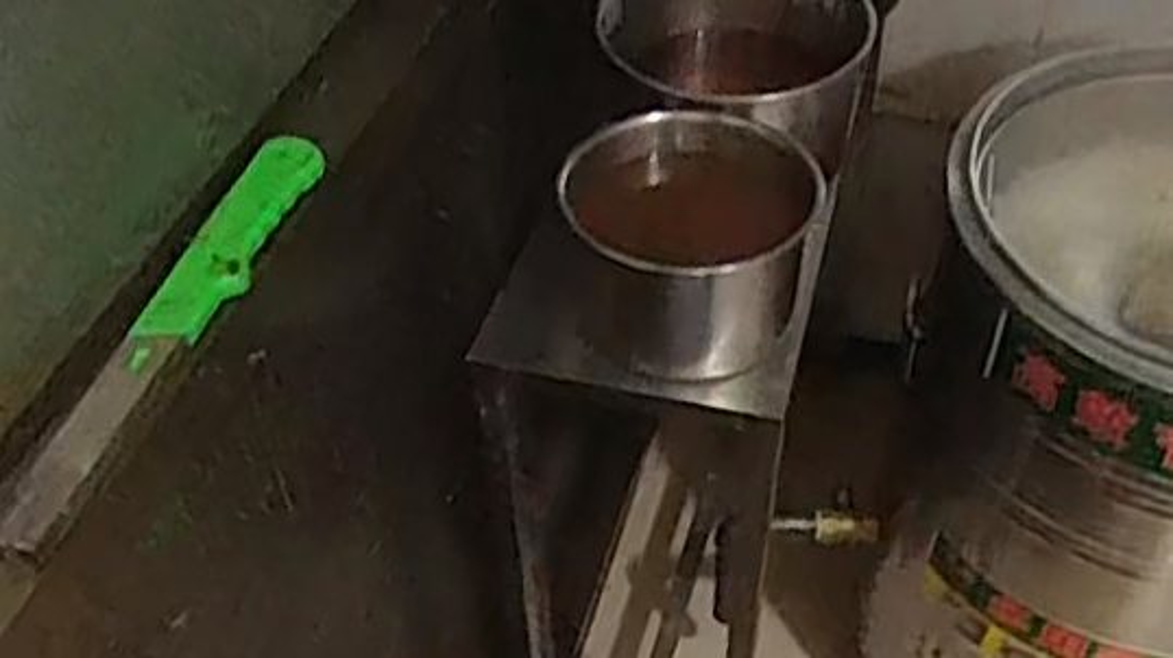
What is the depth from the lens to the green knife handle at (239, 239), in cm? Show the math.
Opposite edges: (306, 137), (168, 336)
Physical span across the line of sight ≈ 12.6 cm
Apparent span = sqrt((306 - 168)^2 + (336 - 137)^2) = 242 px
Focal length ≈ 1240 px
Distance from the camera = focal length * physical span / apparent span = 1240 * 12.6 / 242 = 64.6 cm
